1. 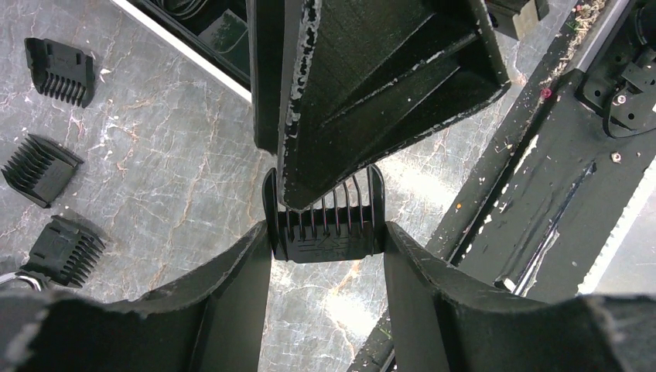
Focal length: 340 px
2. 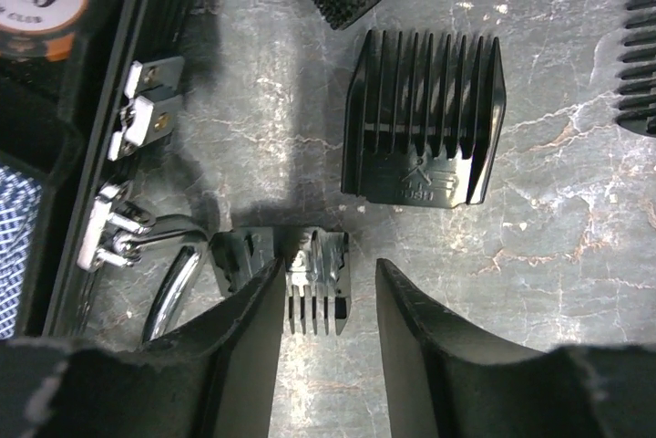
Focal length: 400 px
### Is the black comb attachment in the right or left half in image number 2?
right

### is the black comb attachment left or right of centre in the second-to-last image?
left

